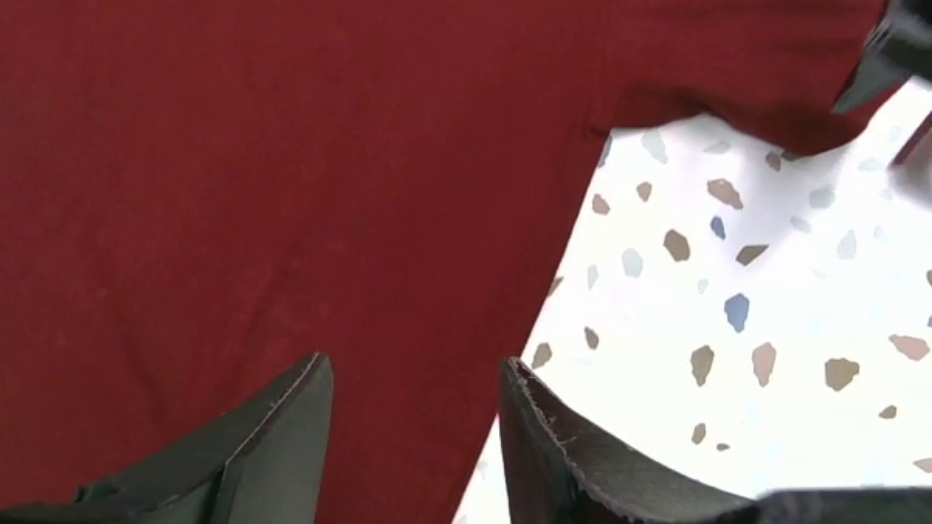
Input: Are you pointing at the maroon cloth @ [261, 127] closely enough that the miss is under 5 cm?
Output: nope
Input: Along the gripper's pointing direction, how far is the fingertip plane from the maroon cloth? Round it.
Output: Approx. 16 cm.
